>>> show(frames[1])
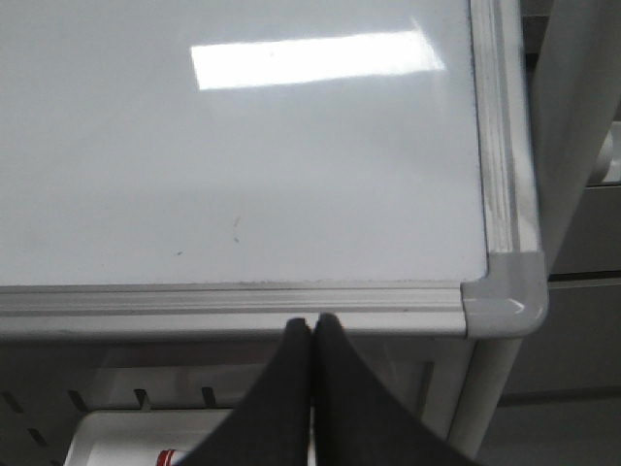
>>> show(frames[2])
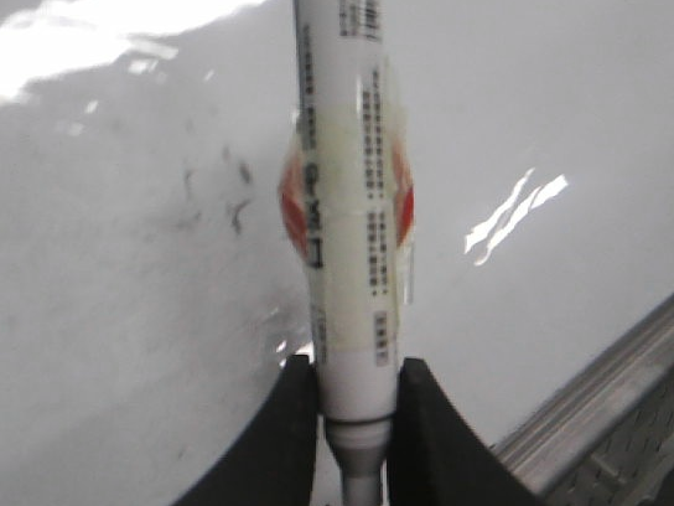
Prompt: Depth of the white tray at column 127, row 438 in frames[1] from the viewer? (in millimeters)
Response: 304 millimetres

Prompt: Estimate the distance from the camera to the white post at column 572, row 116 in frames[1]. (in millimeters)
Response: 167 millimetres

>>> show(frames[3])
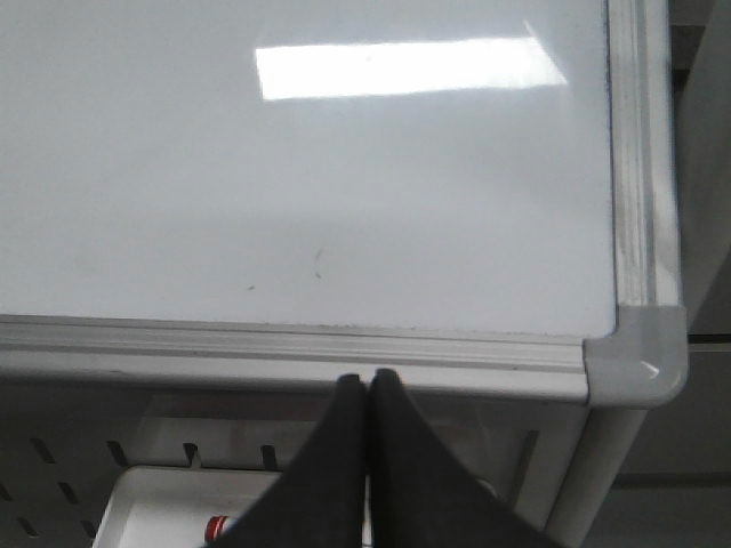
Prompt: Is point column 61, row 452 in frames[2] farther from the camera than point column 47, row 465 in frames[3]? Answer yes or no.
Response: no

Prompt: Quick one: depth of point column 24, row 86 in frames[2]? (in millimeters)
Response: 155 millimetres

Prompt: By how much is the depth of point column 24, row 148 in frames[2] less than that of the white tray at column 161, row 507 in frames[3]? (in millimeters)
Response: 152 millimetres

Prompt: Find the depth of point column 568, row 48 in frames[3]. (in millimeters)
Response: 198 millimetres

